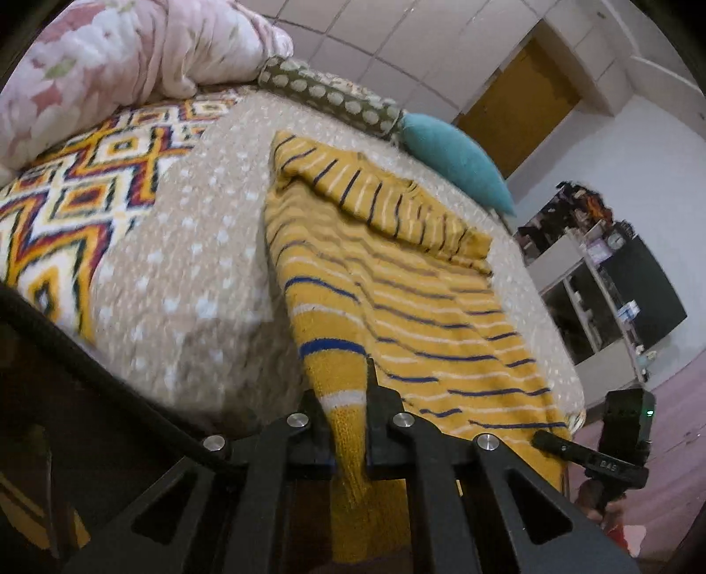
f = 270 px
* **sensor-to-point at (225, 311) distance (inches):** 8
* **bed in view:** Yes.
